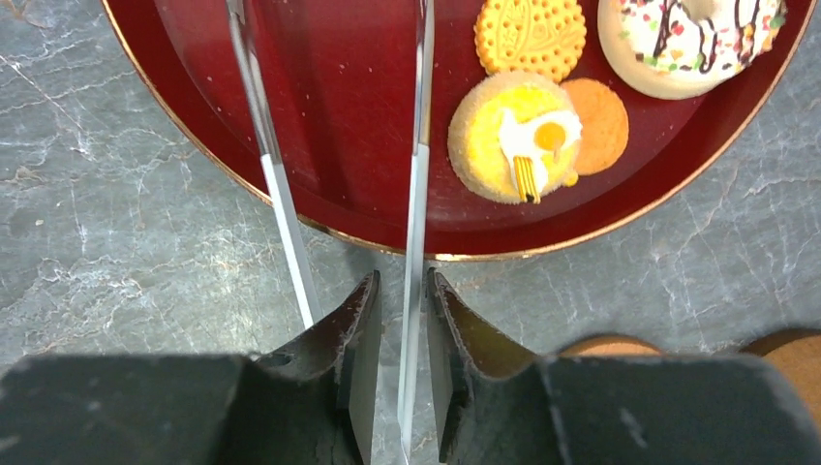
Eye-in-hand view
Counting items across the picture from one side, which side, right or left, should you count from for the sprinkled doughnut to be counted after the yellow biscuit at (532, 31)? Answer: Left.
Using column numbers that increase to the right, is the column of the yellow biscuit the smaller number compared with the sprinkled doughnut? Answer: Yes.
